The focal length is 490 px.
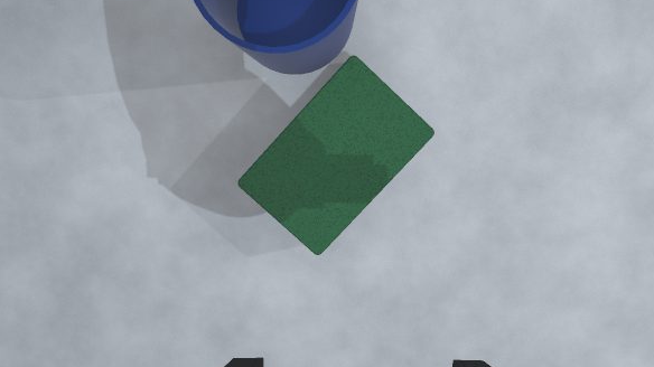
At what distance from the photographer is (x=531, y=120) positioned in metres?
0.345

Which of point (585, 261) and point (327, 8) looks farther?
point (585, 261)

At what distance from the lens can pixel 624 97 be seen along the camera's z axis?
34.2 cm

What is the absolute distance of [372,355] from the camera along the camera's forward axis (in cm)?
37.0

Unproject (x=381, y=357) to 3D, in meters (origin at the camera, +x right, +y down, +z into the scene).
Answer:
(0.042, 0.133, 0.370)

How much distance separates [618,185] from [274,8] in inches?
10.86

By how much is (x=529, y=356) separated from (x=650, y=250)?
0.390 feet

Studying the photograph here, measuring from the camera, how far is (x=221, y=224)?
0.358 m

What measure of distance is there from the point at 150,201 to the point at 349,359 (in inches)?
7.52

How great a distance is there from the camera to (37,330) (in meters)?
0.371

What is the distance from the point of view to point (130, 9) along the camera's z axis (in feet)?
1.110

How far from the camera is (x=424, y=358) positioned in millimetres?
370

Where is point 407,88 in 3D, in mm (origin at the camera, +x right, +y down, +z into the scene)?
(57, -67, 343)

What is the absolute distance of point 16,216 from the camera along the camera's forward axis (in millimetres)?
359

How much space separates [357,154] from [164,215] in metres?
0.153

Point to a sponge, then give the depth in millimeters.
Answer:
(336,156), 313 millimeters

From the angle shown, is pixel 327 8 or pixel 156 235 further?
pixel 156 235
